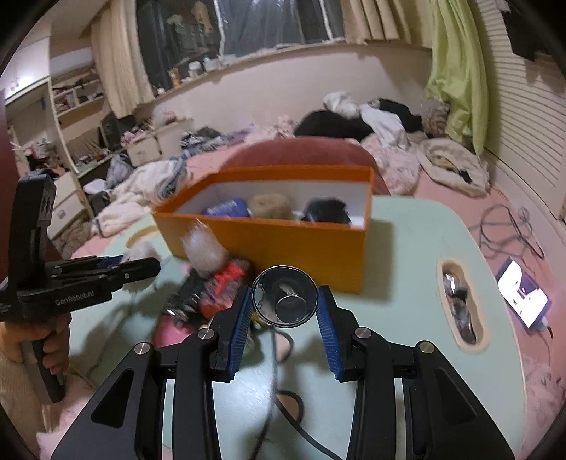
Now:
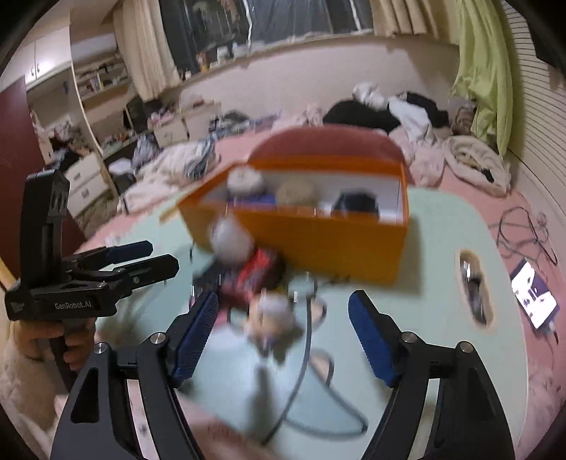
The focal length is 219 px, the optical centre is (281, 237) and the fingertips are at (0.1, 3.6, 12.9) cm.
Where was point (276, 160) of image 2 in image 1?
[248, 172]
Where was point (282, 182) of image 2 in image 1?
[253, 192]
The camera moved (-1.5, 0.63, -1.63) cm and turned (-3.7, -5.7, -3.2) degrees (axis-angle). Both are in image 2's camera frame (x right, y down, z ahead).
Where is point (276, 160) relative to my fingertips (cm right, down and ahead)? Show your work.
Same point in image 1: (248, 172)
Lens distortion: too large to triangulate
Depth ≈ 29.0 cm
Right of the camera ≈ -0.7 cm
Down from the camera ≈ -10.6 cm
From the fingertips = (right, down, depth) - fingertips = (-0.7, -10.6, 29.0) - (0.1, 3.6, 12.9) = (-0.8, -14.2, 16.1) cm
Is that point where the fingertips would close? no
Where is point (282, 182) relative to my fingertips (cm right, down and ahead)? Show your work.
Same point in image 1: (253, 192)
Lens distortion: small
Corrected for the turn = (253, 192) rotated by (3.7, 5.7, 3.2) degrees = (278, 177)
Parallax in y = 177 - 182 = -5 px, too small to triangulate
Depth ≈ 29.8 cm
Right of the camera ≈ 0.1 cm
Down from the camera ≈ -7.7 cm
From the fingertips = (right, down, depth) - fingertips = (0.1, -7.7, 29.8) - (0.1, 3.6, 12.9) = (0.0, -11.3, 16.9) cm
Is that point where the fingertips would close? no
